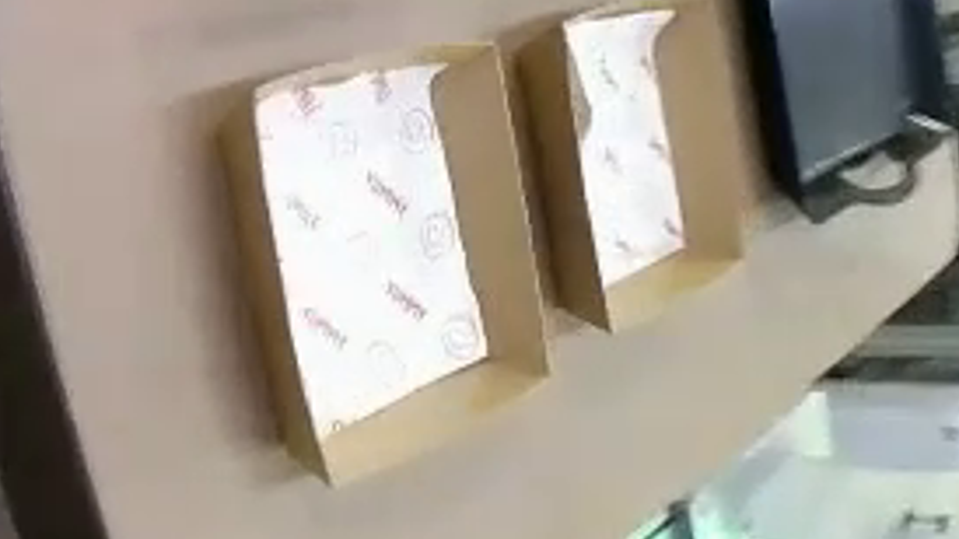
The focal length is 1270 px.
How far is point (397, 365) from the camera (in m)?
0.50
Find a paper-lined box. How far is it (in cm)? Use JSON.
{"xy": [628, 82], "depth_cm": 63.0}
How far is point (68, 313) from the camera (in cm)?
38.0
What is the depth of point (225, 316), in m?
0.43
